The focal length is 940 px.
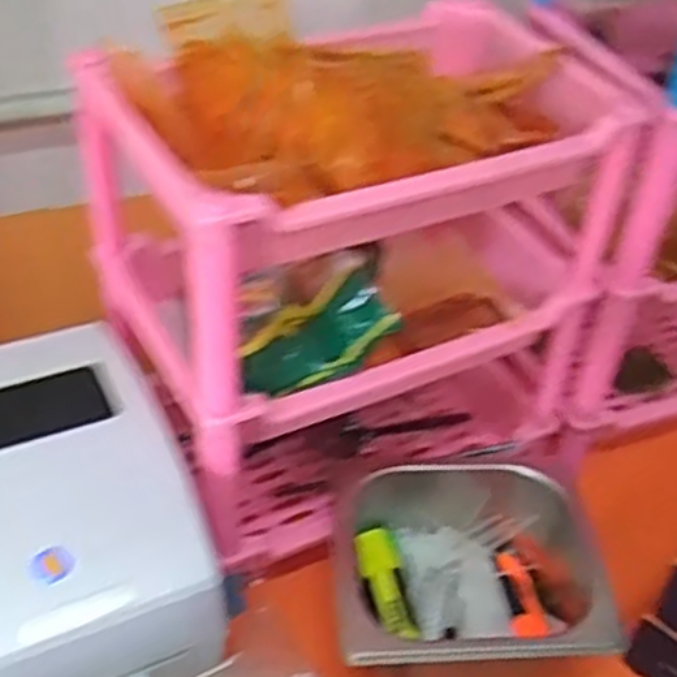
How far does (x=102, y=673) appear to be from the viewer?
527 mm

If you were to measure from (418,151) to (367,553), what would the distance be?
11.08 inches

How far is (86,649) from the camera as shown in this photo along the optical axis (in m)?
0.520

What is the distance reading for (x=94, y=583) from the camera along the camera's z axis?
1.709ft

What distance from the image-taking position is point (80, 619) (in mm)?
516

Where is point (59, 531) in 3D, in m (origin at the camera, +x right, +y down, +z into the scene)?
(-0.153, 0.107, 0.521)

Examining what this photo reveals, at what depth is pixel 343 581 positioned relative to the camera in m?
0.591

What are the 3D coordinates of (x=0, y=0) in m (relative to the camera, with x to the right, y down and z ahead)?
(-0.239, -0.239, 0.698)

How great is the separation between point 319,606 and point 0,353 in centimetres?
27.3

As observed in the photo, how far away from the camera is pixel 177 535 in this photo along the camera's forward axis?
21.26 inches

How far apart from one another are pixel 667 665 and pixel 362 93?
42.8cm

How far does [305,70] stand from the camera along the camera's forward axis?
1.742 feet

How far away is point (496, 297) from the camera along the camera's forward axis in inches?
28.33

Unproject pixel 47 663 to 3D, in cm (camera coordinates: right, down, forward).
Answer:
(-15.7, 17.7, 51.0)

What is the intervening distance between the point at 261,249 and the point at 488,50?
0.266 meters

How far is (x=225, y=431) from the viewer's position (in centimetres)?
55.6

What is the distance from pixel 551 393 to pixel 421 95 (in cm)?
27.7
